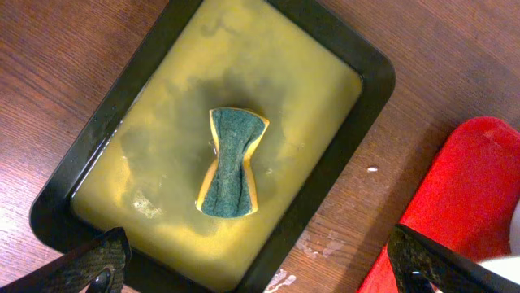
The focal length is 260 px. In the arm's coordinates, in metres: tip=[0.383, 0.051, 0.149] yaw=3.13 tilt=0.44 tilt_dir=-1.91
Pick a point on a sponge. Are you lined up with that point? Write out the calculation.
Sponge: pixel (226, 200)
Where the gripper would land: (236, 181)
Error right in the image ≈ -0.009 m
Error up in the image ≈ -0.016 m
Image right, in the arm's axes = (cos(yaw), sin(yaw)) = (cos(3.13), sin(3.13)) = (-1.000, 0.012)
Image up, in the arm's axes = (-sin(yaw), cos(yaw)) = (-0.012, -1.000)
Move = error right × image right + error up × image up = -0.009 × (-1.000, 0.012) + (-0.016) × (-0.012, -1.000) = (0.009, 0.016) m
Goal = tip + move = (0.383, 0.051) + (0.009, 0.016) = (0.392, 0.067) m
Length of the move = √(0.009² + 0.016²) = 0.018 m
Lined up (within 0.02 m)? 0.018 < 0.02, so yes
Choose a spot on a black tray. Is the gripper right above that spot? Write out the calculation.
Black tray: pixel (60, 230)
Where the gripper would land: (236, 181)
Error right in the image ≈ -0.139 m
Error up in the image ≈ -0.039 m
Image right, in the arm's axes = (cos(yaw), sin(yaw)) = (cos(3.13), sin(3.13)) = (-1.000, 0.012)
Image up, in the arm's axes = (-sin(yaw), cos(yaw)) = (-0.012, -1.000)
Move = error right × image right + error up × image up = -0.139 × (-1.000, 0.012) + (-0.039) × (-0.012, -1.000) = (0.139, 0.037) m
Goal = tip + move = (0.383, 0.051) + (0.139, 0.037) = (0.522, 0.088) m
Length of the move = √(0.139² + 0.037²) = 0.144 m
Lined up (within 0.02 m)? 0.144 ≥ 0.02, so no
